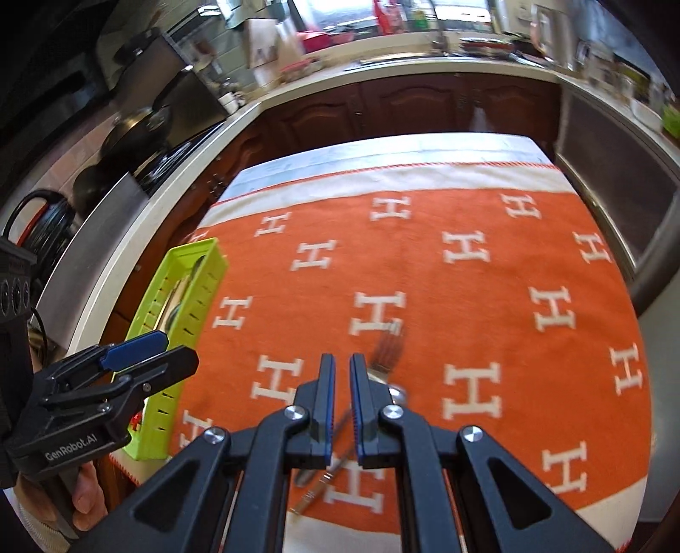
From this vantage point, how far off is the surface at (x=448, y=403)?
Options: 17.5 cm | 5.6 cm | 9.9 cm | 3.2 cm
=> 17.5 cm
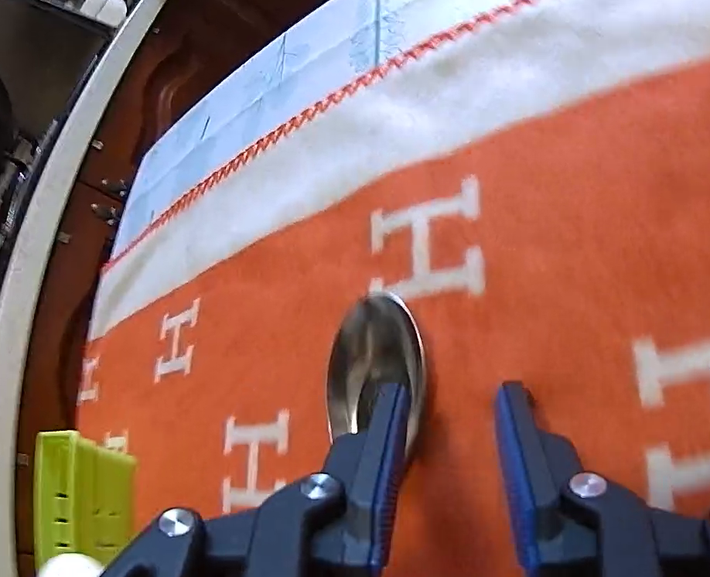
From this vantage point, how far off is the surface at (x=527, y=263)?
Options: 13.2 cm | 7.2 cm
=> 13.2 cm
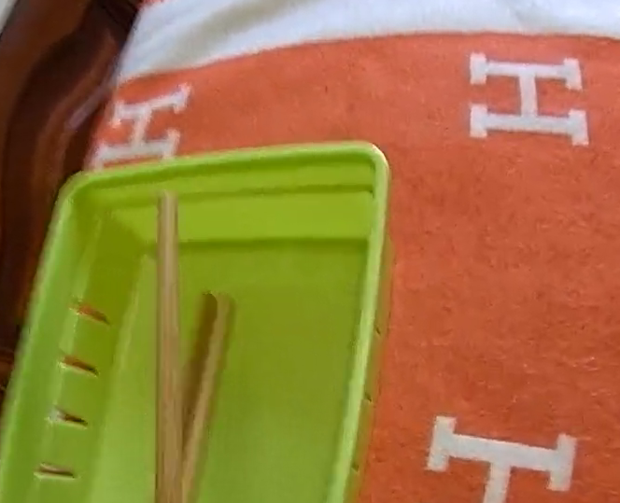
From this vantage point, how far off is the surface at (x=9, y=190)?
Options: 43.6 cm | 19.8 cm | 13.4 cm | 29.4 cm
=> 29.4 cm
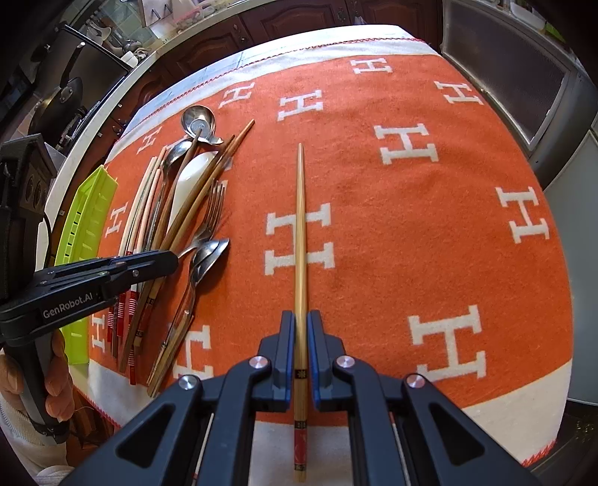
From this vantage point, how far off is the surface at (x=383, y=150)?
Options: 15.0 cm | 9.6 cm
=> 15.0 cm
